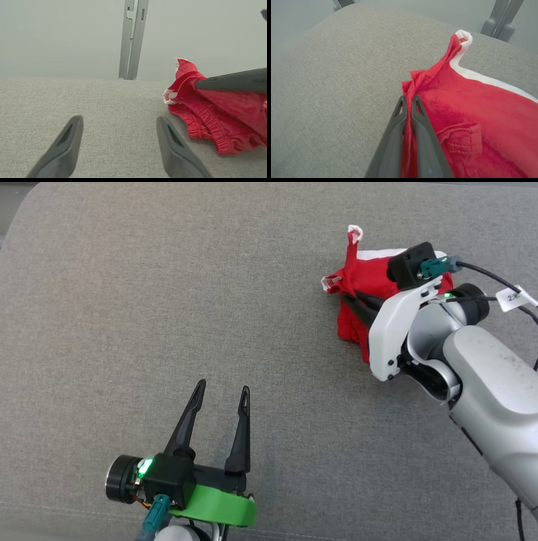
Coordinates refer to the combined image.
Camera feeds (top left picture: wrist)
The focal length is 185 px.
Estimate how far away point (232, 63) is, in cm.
77.7
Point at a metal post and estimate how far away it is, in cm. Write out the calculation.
Pixel: (135, 28)
Edge pixels: (122, 29), (144, 31)
Apparent size = √((144 - 122)² + (31 - 29)²) = 22 px
Real size ≈ 7.9 cm
Depth = focal length · real size / apparent size = 185 · 7.9 / 22 = 66.4 cm
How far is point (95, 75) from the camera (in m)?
0.764
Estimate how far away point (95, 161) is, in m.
0.230
